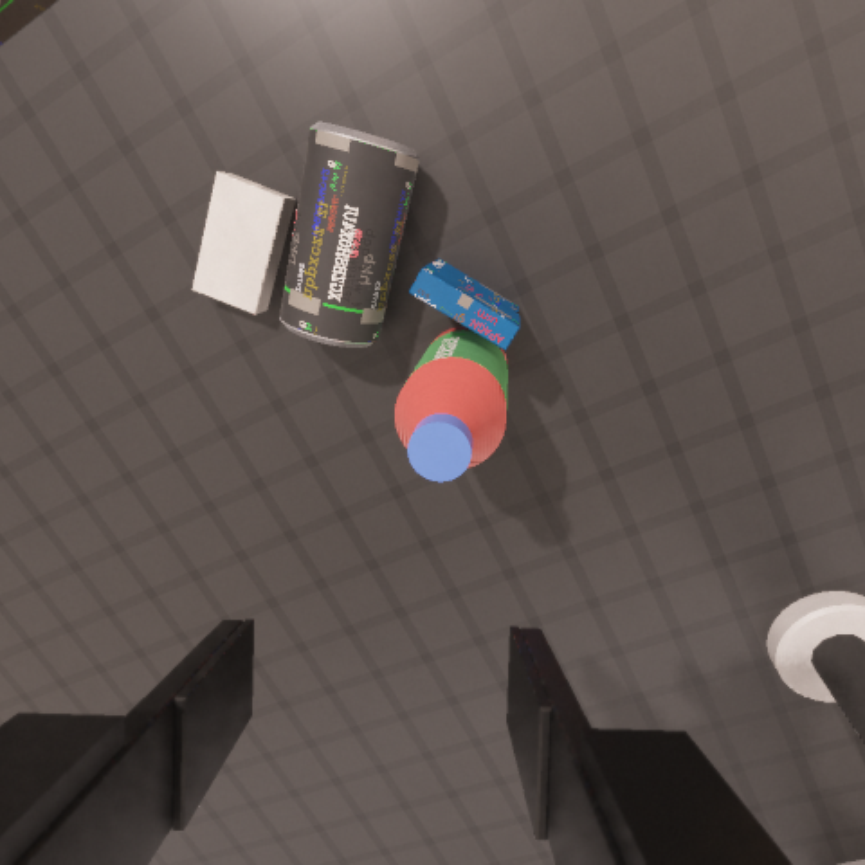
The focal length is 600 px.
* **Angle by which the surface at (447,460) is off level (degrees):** 0
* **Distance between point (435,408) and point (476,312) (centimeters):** 7.1
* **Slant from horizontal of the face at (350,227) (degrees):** 15
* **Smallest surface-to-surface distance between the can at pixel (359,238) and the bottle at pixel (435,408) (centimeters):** 3.1
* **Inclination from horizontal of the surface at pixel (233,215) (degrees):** 0
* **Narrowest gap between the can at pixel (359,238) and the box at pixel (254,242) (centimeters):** 1.6
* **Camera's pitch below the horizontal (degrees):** 69
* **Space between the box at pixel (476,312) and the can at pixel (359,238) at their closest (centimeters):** 1.9
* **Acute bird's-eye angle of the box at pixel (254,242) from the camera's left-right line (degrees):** 70
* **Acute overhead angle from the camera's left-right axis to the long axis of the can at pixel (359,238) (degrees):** 75
